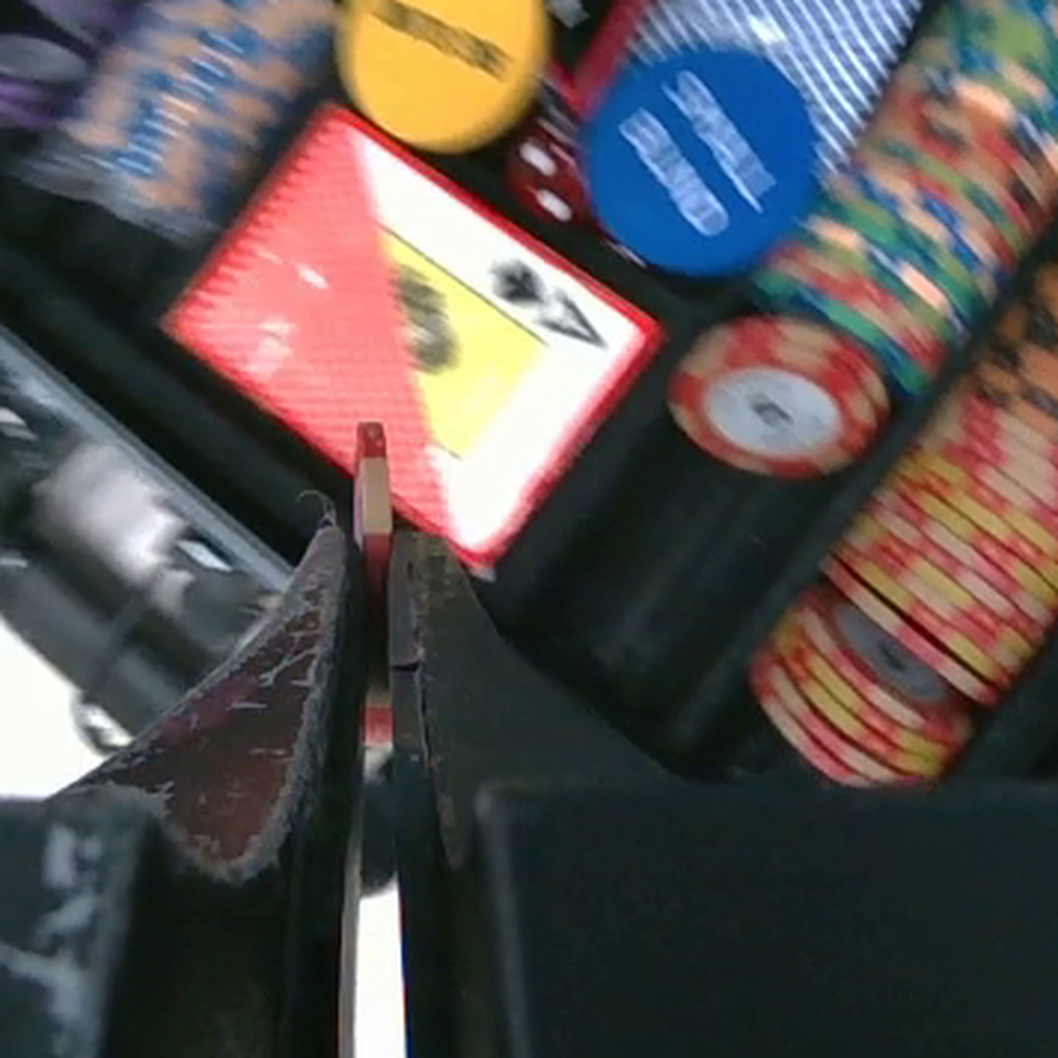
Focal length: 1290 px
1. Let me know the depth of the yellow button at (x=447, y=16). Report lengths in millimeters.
281 millimeters.
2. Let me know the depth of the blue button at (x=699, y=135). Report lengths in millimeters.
270 millimeters.
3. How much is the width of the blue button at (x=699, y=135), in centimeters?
4.8 centimeters.
